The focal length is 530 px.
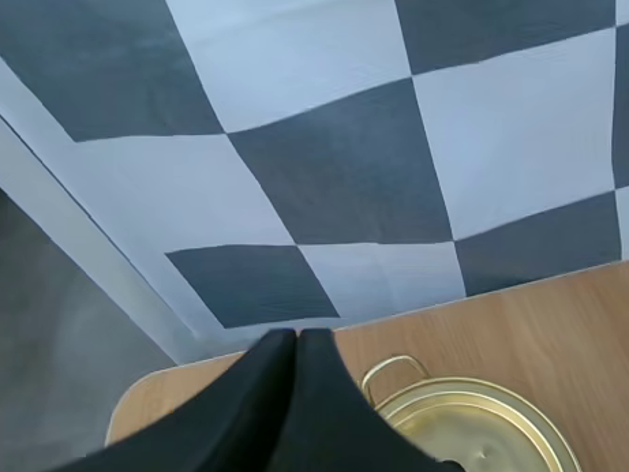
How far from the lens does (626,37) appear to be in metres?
0.381

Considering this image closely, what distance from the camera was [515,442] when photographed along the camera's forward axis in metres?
0.375

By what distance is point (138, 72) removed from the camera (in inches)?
16.43

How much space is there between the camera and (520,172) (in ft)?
1.498

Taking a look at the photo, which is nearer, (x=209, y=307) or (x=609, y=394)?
(x=609, y=394)

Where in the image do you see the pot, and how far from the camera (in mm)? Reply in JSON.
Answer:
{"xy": [493, 461], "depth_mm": 379}

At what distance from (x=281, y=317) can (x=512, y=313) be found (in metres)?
0.282

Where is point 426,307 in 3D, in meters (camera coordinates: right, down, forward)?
(0.121, 0.077, 0.570)

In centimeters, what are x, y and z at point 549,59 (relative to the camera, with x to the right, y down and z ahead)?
(18.3, -13.8, 39.6)

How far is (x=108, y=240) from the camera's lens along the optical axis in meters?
0.580

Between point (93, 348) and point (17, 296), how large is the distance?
50.0 centimetres

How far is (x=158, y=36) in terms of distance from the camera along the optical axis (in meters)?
0.396

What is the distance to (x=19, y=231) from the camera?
88.13 inches

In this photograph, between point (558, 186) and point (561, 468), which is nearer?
point (561, 468)

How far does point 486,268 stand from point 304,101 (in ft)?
0.804

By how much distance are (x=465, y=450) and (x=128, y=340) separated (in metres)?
1.403

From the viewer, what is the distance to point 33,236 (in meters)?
2.184

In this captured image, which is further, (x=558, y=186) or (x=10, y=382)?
(x=10, y=382)
